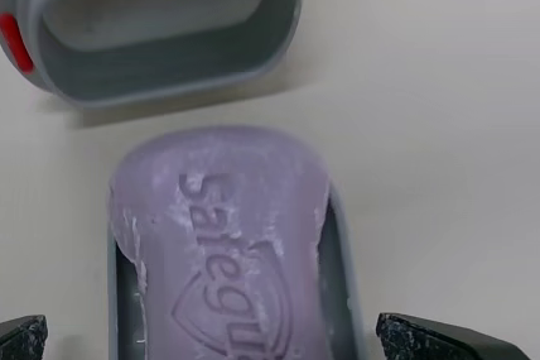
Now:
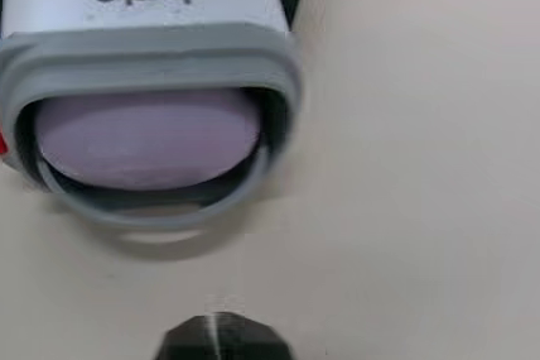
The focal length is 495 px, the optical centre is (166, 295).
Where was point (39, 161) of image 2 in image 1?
moved
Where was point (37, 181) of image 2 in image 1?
moved
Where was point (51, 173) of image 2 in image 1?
moved
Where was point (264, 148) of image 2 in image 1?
moved
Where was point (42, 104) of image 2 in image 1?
moved
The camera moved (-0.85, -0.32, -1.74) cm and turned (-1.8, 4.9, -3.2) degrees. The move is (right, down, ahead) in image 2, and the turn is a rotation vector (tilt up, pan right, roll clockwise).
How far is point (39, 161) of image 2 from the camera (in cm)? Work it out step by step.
In image 1: it moved, so can't triangulate
Depth: about 11.1 cm
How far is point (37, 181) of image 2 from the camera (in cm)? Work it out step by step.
In image 1: it moved, so can't triangulate
Depth: about 11.6 cm
